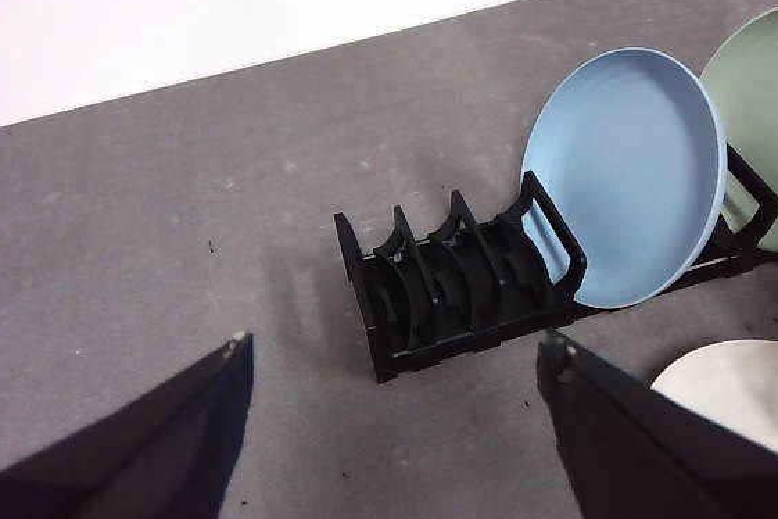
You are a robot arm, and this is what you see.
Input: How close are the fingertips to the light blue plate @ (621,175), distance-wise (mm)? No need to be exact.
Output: 424 mm.
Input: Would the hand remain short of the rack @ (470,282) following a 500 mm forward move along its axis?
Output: Nope.
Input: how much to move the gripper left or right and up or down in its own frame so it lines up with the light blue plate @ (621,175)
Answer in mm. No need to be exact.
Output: Right: 181 mm / down: 69 mm.
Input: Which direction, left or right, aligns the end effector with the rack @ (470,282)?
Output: Right.
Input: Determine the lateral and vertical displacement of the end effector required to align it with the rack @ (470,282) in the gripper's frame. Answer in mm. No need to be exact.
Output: Right: 62 mm / down: 159 mm.
